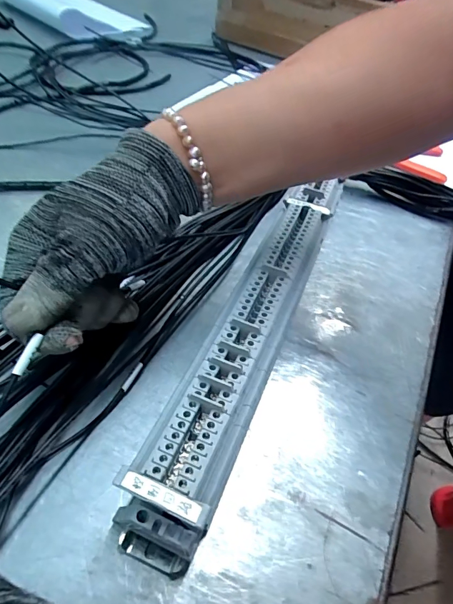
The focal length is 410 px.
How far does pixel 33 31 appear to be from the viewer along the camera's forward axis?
0.88m

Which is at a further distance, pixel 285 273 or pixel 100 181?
pixel 285 273

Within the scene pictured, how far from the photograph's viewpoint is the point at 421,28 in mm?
225

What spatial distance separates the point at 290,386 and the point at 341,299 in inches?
4.06

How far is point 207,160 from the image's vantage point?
0.730ft

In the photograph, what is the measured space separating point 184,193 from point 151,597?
204mm

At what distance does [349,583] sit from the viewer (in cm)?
20.8

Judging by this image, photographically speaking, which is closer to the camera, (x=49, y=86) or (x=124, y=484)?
(x=124, y=484)

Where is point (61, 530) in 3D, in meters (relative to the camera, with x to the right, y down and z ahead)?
(-0.086, 0.118, 0.214)

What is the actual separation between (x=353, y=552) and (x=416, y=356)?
153mm

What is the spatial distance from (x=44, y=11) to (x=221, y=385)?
3.153 feet

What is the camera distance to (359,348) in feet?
1.03

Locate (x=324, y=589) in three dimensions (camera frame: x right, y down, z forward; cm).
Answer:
(4.9, 14.4, 20.6)

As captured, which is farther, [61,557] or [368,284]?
[368,284]

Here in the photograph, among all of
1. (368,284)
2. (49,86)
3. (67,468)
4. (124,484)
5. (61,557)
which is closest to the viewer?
(124,484)

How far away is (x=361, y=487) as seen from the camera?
241mm

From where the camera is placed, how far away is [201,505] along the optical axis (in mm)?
179

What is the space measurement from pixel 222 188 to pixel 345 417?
0.545 feet

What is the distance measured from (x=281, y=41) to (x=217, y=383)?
2.714 ft

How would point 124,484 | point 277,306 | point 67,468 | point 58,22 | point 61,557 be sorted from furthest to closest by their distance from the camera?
point 58,22, point 277,306, point 67,468, point 61,557, point 124,484

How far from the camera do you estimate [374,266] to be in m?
0.39

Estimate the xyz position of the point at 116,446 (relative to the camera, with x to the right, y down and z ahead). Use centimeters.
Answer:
(-6.6, 8.6, 24.4)

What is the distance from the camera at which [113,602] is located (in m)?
0.20
